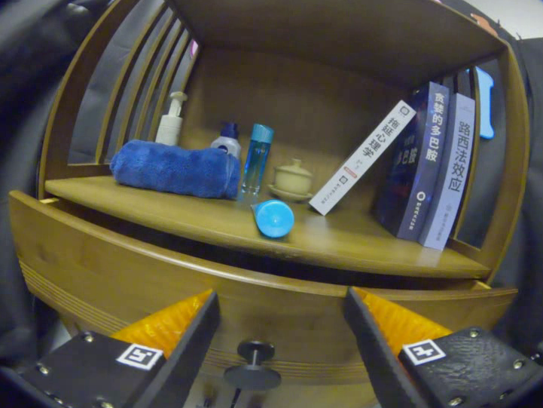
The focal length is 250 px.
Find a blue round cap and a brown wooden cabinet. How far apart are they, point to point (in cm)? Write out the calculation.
Blue round cap: at (273, 219), depth: about 20.1 cm
Brown wooden cabinet: at (111, 274), depth: about 13.6 cm
Difference in the image plane: about 12.1 cm
Depth difference = 20.1 - 13.6 = 6.5 cm
Total distance = sqrt(difference in the image plane^2 + depth difference^2) = sqrt(12.1^2 + 6.5^2) = 13.7 cm
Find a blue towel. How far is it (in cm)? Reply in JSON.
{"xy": [174, 170], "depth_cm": 27.1}
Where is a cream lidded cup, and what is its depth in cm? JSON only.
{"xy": [293, 178], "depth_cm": 41.6}
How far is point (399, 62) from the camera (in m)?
0.38
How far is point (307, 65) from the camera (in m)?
0.48
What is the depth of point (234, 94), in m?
0.49
